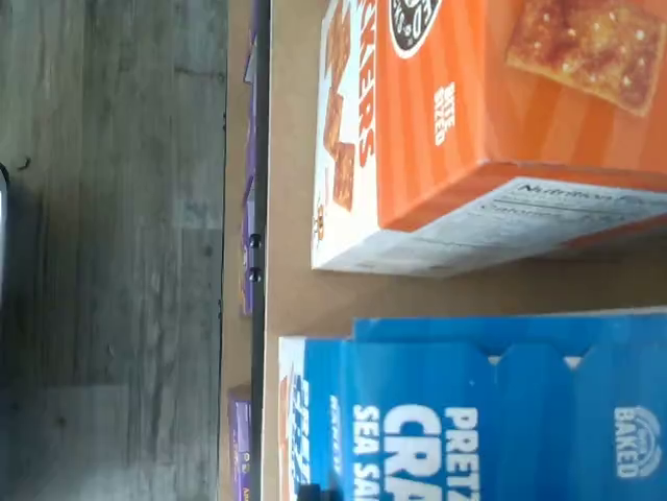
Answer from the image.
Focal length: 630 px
For point [67, 156] versus point [340, 130], closer to the camera is point [340, 130].
For point [559, 220] versus point [610, 179], closer to the camera is point [610, 179].
For point [521, 294] versus point [44, 377], closer to the camera is point [521, 294].
